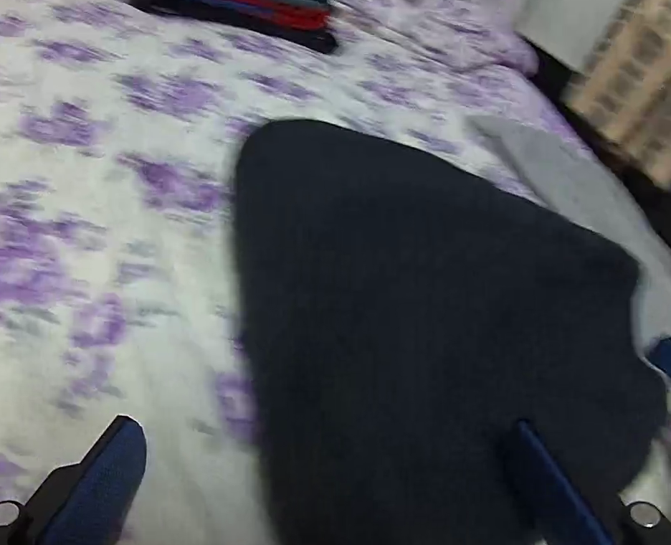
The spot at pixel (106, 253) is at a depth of 140 mm.
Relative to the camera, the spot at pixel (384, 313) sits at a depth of 130 mm.
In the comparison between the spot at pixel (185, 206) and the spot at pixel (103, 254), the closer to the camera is the spot at pixel (103, 254).
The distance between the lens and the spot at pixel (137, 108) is 216 mm.
